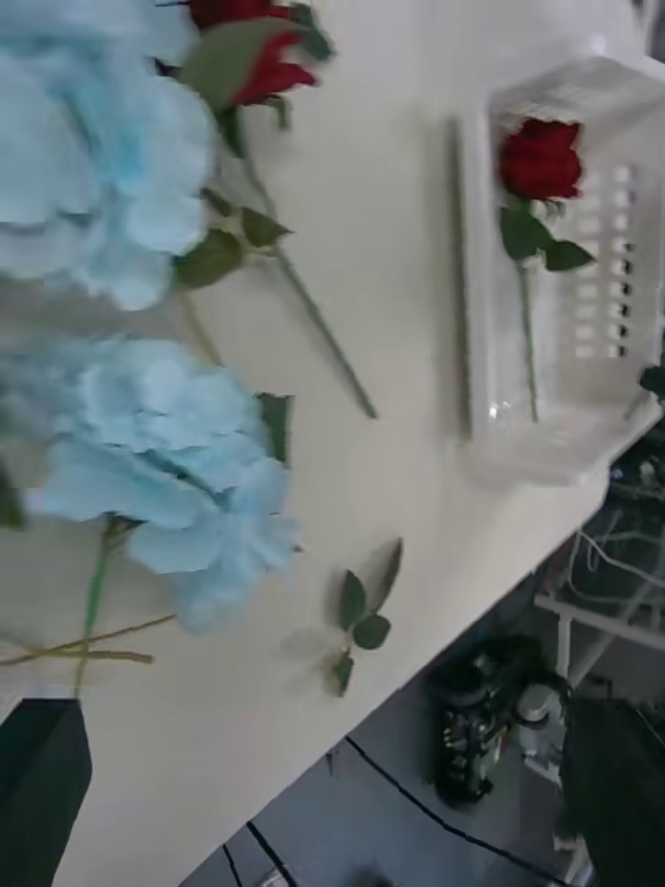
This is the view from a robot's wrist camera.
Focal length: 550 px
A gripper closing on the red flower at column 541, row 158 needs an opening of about 6.8 cm.
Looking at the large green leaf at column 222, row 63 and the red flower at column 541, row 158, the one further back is the red flower.
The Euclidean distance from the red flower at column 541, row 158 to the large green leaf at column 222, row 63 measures 35.2 cm.
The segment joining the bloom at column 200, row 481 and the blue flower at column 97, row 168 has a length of 11.9 cm.
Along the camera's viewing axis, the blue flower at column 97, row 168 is 18.8 cm out.
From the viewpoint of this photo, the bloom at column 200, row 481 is 22.0 cm away.
